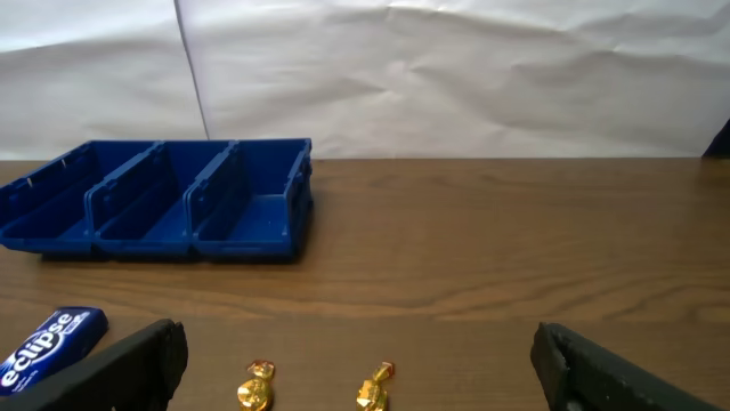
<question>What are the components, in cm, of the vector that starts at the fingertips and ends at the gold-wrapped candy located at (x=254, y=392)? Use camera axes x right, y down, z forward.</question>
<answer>(-7.6, 9.7, 16.0)</answer>
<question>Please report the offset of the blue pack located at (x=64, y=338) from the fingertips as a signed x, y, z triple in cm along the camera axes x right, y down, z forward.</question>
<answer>(-21.8, 6.4, 17.1)</answer>
